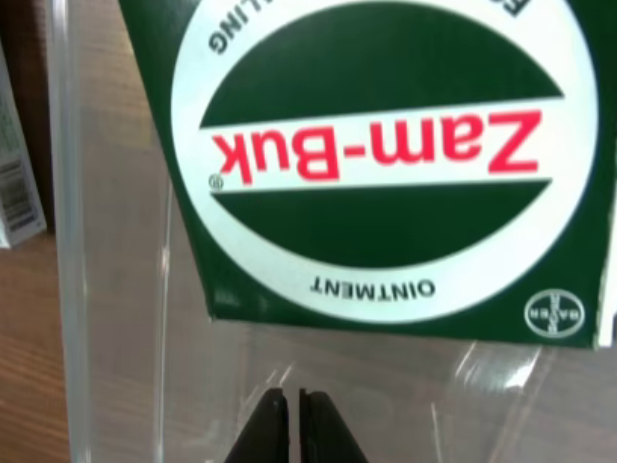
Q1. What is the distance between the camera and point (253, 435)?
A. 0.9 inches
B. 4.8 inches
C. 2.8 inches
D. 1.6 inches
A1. C

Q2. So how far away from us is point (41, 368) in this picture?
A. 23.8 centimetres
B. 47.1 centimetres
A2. A

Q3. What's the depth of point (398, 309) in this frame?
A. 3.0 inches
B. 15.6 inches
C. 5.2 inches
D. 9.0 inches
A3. A

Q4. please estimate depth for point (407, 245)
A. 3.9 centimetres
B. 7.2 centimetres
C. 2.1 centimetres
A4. B

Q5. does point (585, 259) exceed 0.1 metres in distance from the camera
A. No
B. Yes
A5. A

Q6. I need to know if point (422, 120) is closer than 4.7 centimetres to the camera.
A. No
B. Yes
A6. A

